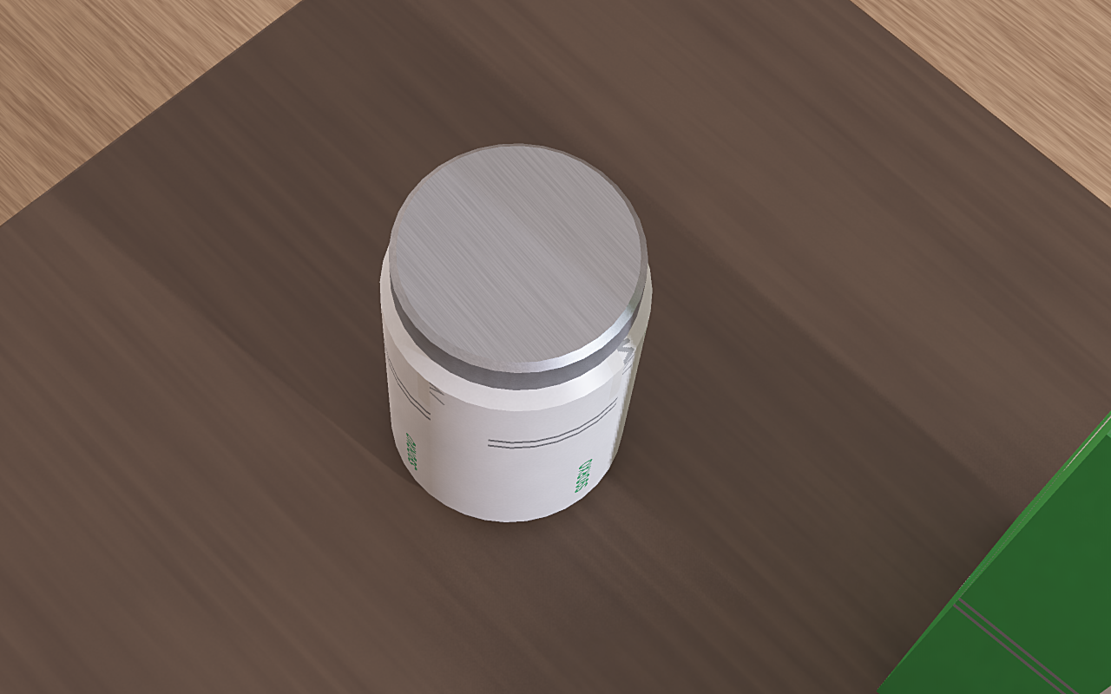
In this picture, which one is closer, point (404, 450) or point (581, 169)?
point (581, 169)

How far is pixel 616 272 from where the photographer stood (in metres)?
0.45

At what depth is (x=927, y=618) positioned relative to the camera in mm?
535

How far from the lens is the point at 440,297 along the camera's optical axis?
0.45 meters

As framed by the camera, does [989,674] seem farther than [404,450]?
No

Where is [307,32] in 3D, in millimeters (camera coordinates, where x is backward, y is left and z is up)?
(-615, 87, 111)

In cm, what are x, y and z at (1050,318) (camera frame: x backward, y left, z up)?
(-58.2, -16.5, 0.9)

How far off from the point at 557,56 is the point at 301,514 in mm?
190

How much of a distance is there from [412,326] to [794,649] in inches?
6.60

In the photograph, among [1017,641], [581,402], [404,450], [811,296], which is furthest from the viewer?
[811,296]

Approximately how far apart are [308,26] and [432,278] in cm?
20.1

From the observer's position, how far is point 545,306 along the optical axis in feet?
1.47

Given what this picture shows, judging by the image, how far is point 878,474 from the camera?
0.56 m

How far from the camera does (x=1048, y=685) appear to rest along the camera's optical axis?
43.7 cm

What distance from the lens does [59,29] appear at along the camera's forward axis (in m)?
1.64

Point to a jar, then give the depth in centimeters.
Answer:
(513, 329), 44.4 centimeters

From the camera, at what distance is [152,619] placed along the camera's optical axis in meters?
0.52

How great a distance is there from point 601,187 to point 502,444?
76 mm
